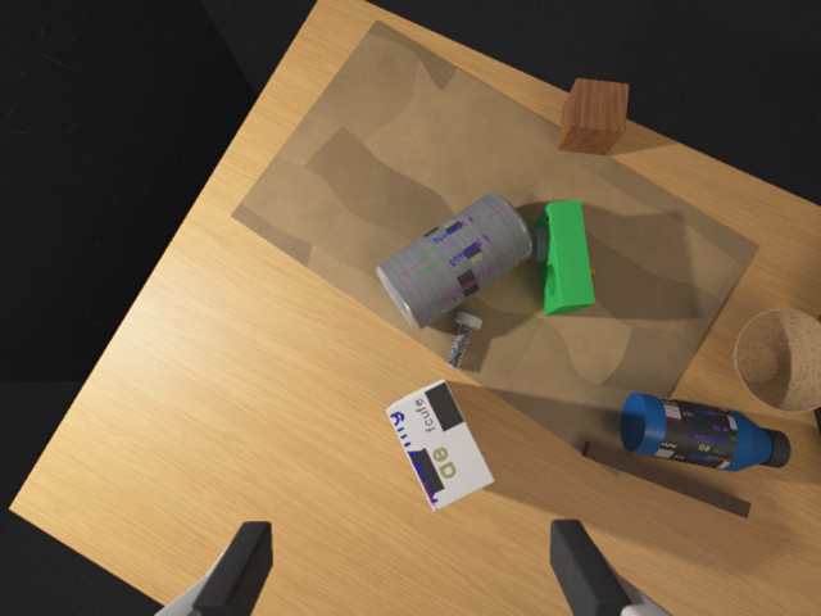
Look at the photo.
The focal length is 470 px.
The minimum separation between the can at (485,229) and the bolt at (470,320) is 0.008m.
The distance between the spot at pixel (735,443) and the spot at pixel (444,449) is 0.239m.
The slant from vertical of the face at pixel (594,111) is 90°.
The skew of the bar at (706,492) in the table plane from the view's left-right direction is 20°.
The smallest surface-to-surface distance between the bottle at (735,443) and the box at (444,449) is 0.124m.
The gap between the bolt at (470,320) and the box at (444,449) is 0.013m.
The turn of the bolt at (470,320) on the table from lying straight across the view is 68°.
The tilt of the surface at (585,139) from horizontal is 90°.
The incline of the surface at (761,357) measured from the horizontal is 0°.
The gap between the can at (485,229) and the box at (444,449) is 0.045m.
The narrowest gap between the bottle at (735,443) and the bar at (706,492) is 0.007m.
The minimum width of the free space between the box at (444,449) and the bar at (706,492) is 0.093m.
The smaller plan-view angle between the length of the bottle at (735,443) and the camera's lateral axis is 11°.
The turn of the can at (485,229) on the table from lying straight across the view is 34°.
